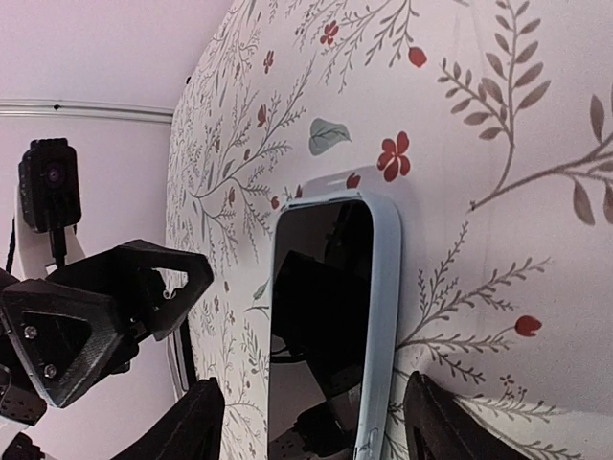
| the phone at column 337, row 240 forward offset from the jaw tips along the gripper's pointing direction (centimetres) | 4.0 |
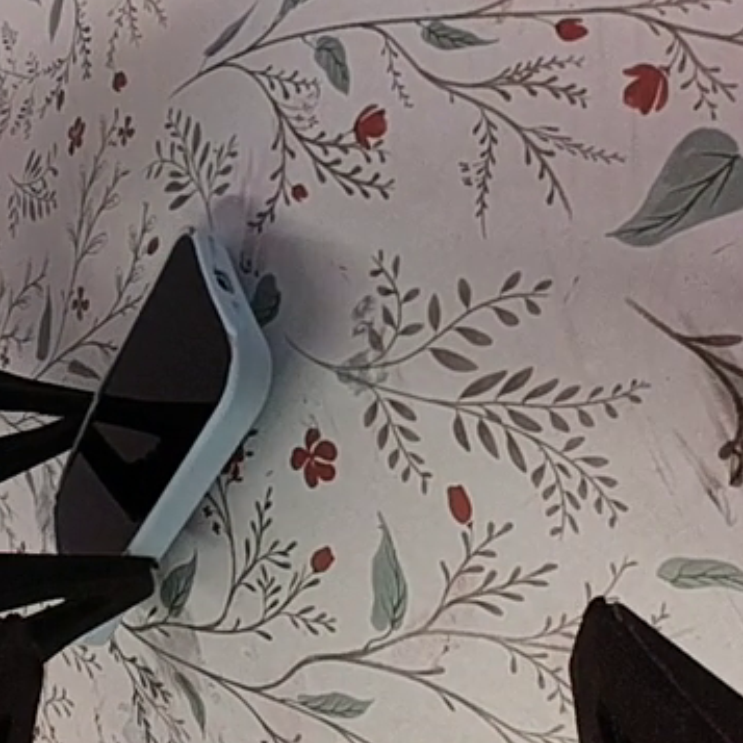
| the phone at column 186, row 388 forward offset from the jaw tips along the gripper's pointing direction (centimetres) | 10.6 |
